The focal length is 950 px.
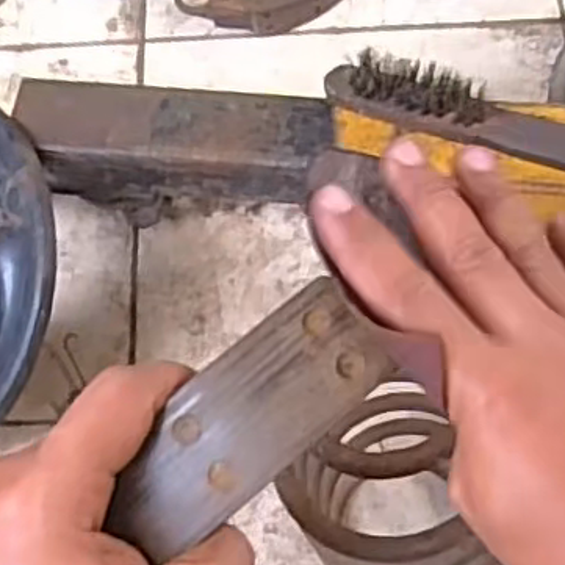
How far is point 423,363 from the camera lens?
284 millimetres

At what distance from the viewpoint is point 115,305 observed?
80.3 cm

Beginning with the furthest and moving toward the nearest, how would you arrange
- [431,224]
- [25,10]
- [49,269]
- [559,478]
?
[25,10] → [49,269] → [431,224] → [559,478]

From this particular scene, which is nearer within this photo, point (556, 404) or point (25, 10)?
point (556, 404)

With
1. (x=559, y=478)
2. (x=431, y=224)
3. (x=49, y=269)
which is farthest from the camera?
(x=49, y=269)

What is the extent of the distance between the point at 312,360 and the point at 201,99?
42.7 cm

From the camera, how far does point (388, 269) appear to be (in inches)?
11.41

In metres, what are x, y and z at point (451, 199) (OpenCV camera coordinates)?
(0.056, -0.028, 0.310)

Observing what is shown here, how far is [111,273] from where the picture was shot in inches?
31.99

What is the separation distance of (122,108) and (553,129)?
0.994 feet

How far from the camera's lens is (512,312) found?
287mm

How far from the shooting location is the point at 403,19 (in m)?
0.883

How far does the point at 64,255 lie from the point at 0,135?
167 millimetres

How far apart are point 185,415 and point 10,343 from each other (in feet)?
1.371

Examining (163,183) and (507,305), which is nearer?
(507,305)

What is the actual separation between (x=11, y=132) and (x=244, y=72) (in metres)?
0.275

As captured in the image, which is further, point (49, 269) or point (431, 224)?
point (49, 269)

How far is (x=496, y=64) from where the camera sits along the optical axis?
86.0cm

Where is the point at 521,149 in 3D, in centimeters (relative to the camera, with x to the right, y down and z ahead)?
(16.3, -9.1, 63.0)

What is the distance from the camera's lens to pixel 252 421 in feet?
0.932

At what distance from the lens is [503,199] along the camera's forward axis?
0.320 metres

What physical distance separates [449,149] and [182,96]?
196 mm

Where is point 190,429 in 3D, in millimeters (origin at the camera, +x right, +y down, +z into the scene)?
(-27, 43, 286)
